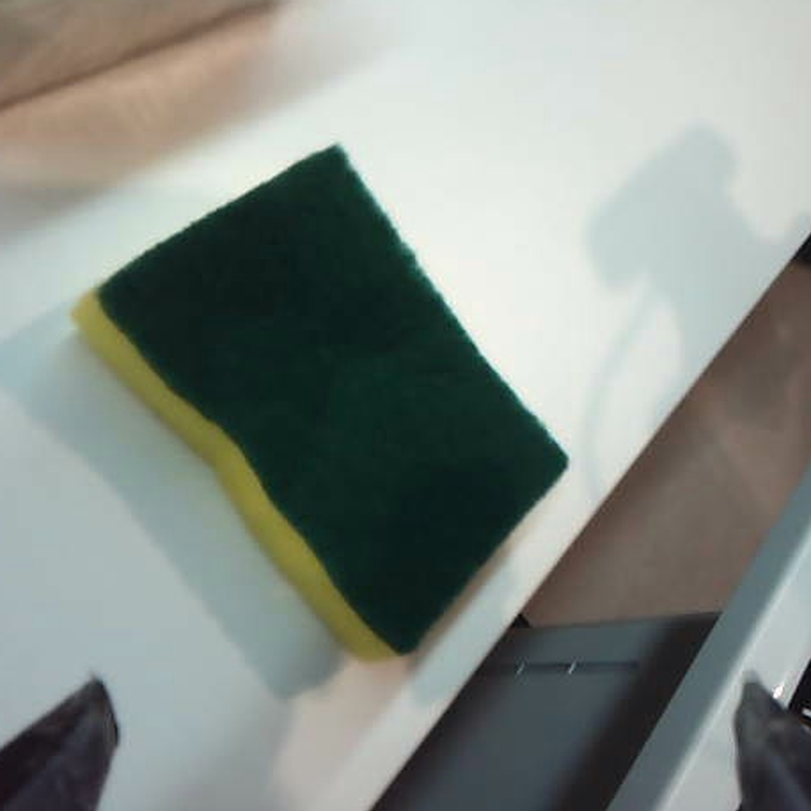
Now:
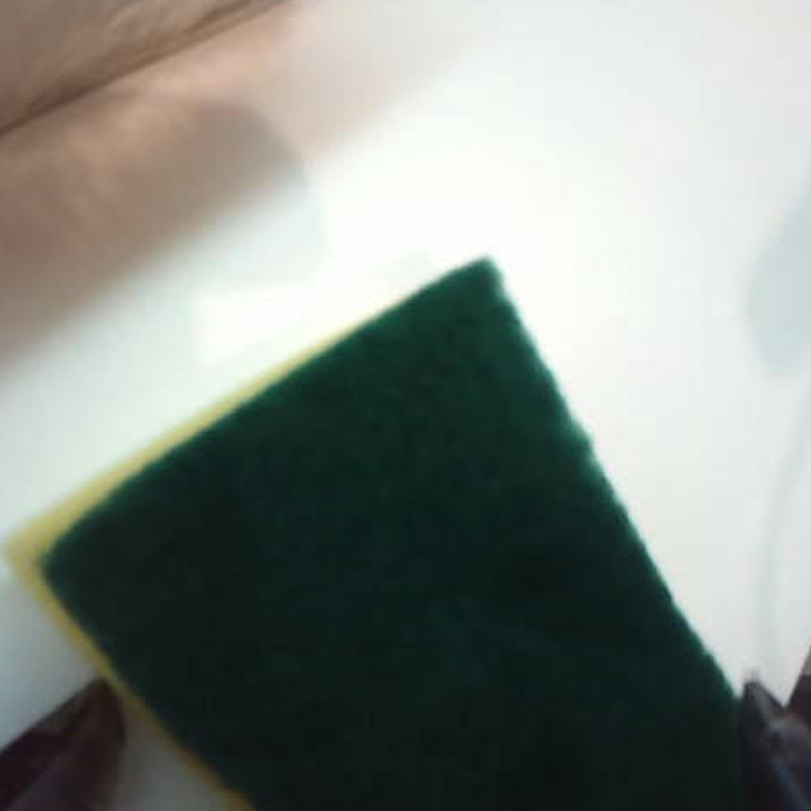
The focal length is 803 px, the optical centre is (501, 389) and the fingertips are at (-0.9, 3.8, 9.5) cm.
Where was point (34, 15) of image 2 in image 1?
[133, 1]
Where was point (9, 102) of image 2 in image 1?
[112, 49]
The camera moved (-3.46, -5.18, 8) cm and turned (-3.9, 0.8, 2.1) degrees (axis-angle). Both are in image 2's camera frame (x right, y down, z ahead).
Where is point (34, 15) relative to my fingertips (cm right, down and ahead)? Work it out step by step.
Same point in image 1: (133, 1)
Lens distortion: too large to triangulate
Estimated depth ≈ 8.7 cm
Right of the camera = (x − centre x) × depth / focal length = (34 − 501) × 8.7 / 803 = -5.1 cm
Down from the camera = (y − centre y) × depth / focal length = (15 − 389) × 8.7 / 803 = -4.1 cm
Offset = (right, down, depth) − fingertips = (-5.1, -4.1, 8.7) − (-0.9, 3.8, 9.5) = (-4.2, -7.9, -0.8) cm
Between the fingers? no
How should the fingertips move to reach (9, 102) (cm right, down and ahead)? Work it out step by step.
Same point in image 1: (112, 49)
Lens distortion: small
Without the rotation = (112, 49) rotated by (3.9, -0.8, -2.1) degrees = (72, -5)
Disparity in y = -5 − 102 = -107 px
Pixels from centre = -5 − 389 = -394 px
Depth = (focal length × move down − pixels from centre × move ahead) / disparity = (803 × (-5.18) − (-394) × 8) / (-107) = (-4159.54 − (-3152)) / (-107) = -1007.54 / (-107) = 9.4 cm
Right of the camera = (x − centre x) × depth / focal length = (9 − 501) × 9.4 / 803 = -5.8 cm
Down from the camera = (y − centre y) × depth / focal length = (102 − 389) × 9.4 / 803 = -3.4 cm
Offset = (right, down, depth) − fingertips = (-5.8, -3.4, 9.4) − (-0.9, 3.8, 9.5) = (-4.9, -7.2, -0.1) cm
Between the fingers? no
